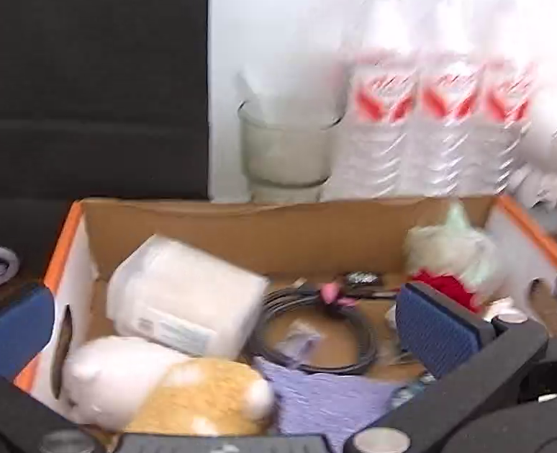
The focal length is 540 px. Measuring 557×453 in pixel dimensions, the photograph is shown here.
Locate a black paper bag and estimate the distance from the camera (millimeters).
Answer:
[42, 19], 305 millimeters

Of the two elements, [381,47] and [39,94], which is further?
[381,47]

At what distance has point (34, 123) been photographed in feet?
1.113

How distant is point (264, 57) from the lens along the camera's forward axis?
17.74 inches

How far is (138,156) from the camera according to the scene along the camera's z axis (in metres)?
0.361

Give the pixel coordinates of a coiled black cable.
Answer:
(321,324)

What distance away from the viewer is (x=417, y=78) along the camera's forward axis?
0.434 meters

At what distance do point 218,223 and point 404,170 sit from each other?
0.187 meters

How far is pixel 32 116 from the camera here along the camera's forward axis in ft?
1.105

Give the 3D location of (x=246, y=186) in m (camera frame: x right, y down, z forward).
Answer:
(-0.030, -0.037, 0.504)

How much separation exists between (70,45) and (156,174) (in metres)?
0.108

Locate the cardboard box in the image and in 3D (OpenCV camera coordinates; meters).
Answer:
[287, 214], at (0.006, -0.008, 0.386)

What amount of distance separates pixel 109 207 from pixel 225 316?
0.391 feet

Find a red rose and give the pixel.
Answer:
[449,284]

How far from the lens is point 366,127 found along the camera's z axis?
441 mm

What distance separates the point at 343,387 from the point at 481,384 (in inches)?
8.86

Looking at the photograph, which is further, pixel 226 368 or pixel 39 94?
pixel 39 94

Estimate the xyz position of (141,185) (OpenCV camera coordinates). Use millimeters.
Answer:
(-97, -28, 373)

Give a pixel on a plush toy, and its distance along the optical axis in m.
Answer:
(170, 382), 0.249 m

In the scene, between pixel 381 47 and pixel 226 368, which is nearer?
pixel 226 368

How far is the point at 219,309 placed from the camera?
316mm

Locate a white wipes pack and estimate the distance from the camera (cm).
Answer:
(184, 296), 31.4 cm

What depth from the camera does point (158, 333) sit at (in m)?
0.305
